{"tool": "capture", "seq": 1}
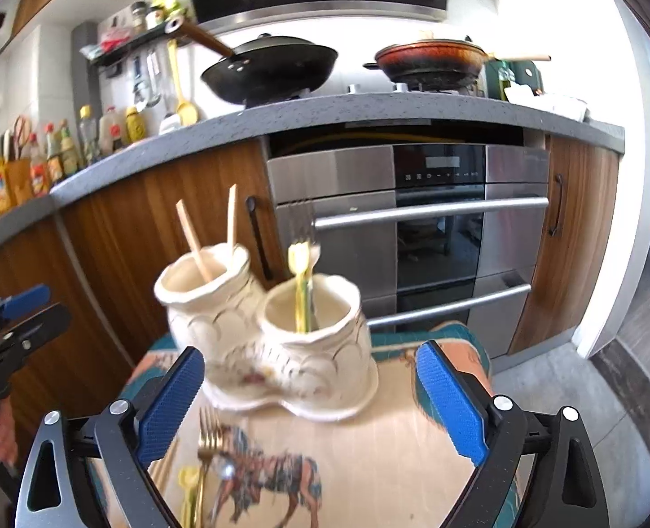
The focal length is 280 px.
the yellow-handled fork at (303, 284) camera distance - 9 inches
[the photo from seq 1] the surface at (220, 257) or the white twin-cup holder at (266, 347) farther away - The surface at (220, 257)
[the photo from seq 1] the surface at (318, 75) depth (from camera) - 22 inches
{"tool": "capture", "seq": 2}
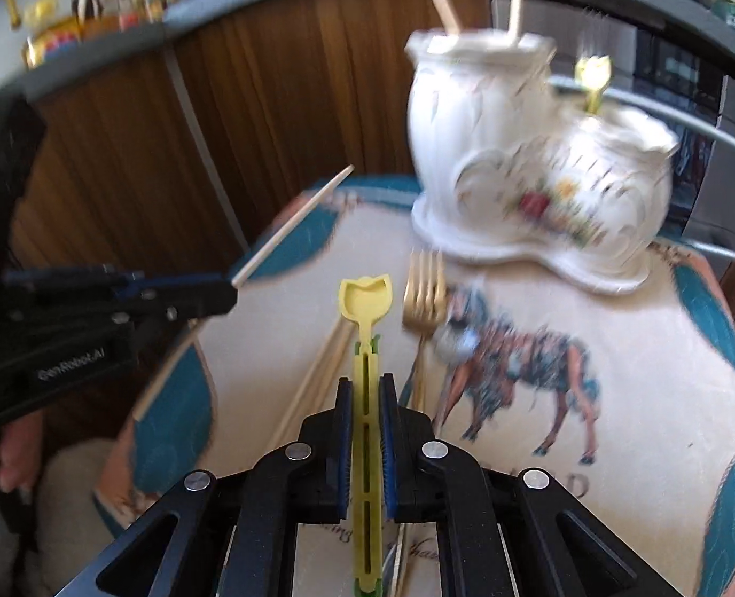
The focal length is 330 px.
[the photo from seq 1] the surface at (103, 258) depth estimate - 17 inches
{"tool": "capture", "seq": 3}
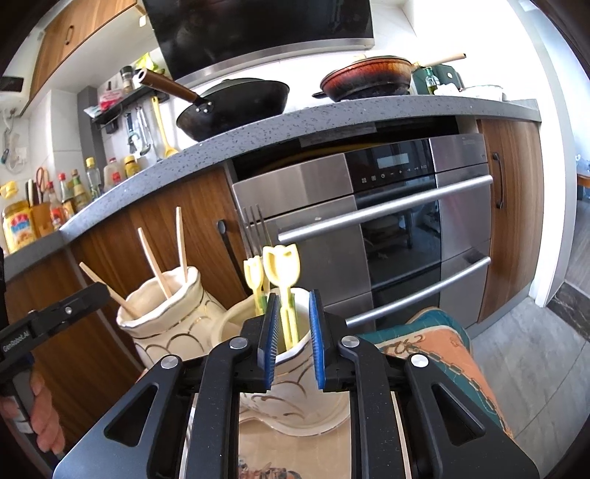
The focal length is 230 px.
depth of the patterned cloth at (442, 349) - 7 inches
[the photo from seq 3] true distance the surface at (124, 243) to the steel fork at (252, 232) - 11 inches
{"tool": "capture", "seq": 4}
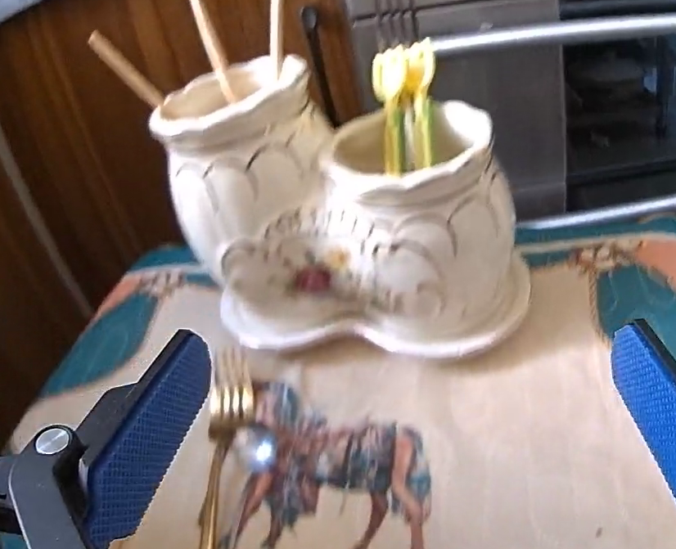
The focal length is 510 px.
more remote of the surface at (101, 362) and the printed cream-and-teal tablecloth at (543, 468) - The surface at (101, 362)
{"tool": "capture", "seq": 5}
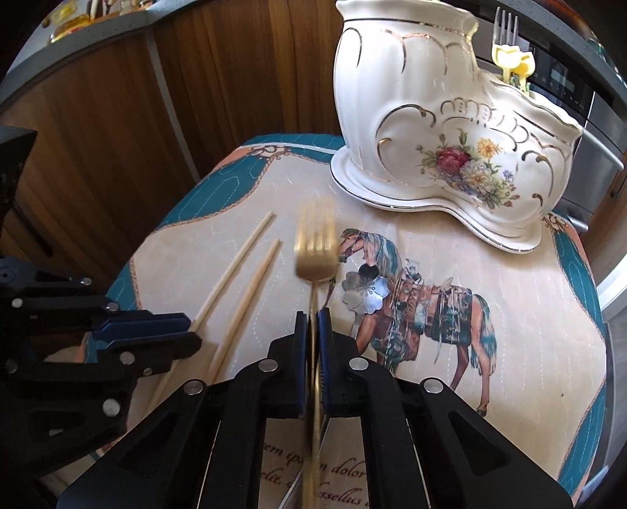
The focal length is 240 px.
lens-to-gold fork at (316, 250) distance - 6 inches
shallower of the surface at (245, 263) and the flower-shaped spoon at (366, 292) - The flower-shaped spoon at (366, 292)
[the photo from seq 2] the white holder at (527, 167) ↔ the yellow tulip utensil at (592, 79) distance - 4 inches
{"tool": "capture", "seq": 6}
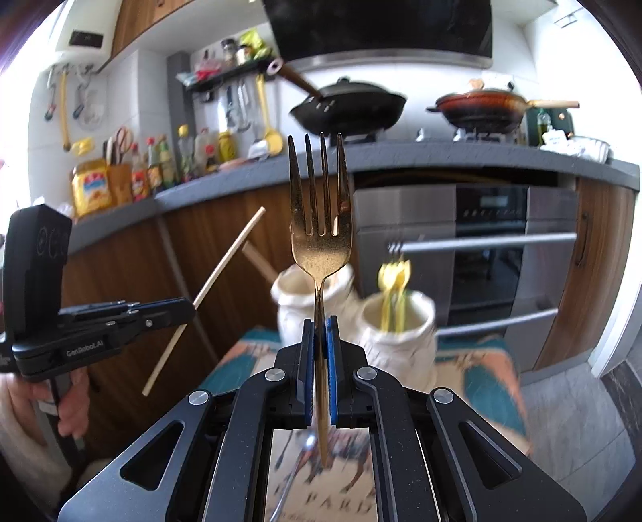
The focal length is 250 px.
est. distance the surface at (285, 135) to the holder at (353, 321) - 36 inches
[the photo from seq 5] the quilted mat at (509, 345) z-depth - 4 inches
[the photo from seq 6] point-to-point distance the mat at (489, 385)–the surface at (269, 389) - 12 inches
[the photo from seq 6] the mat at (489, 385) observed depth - 9 inches
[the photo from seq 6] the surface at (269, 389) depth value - 3 inches
